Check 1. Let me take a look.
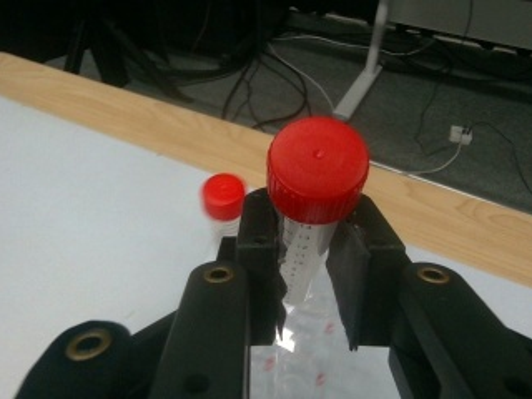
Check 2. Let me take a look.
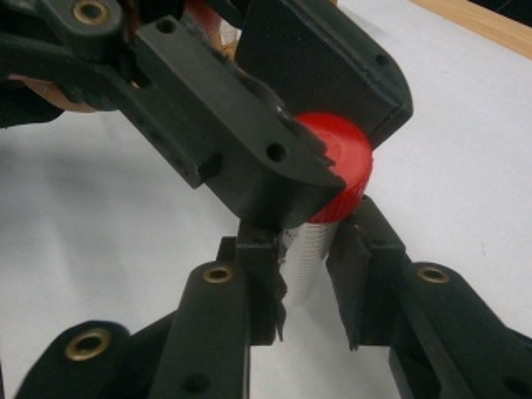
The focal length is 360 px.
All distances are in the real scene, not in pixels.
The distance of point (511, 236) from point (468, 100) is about 5.7 in.
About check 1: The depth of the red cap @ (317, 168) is 2.5 in.
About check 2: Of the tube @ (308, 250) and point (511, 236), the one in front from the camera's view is the tube @ (308, 250).
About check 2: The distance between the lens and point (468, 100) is 12.7 in.
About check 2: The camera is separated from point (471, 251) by 9.1 in.
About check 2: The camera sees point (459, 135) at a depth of 11.7 in.
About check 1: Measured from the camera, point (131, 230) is 12.0 in away.
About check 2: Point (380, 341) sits 3.2 in from the camera.
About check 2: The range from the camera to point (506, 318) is 8.0 in.
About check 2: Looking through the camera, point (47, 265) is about 9.5 in away.
